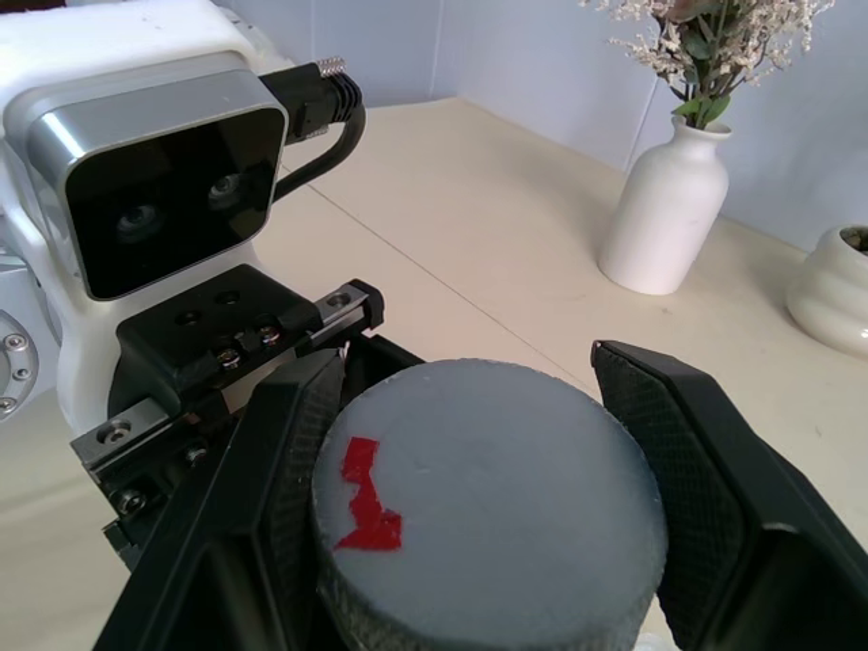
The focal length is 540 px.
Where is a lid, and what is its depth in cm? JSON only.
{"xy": [497, 521], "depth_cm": 6.7}
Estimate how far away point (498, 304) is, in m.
0.41
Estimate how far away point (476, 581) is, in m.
0.06
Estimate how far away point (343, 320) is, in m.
0.14
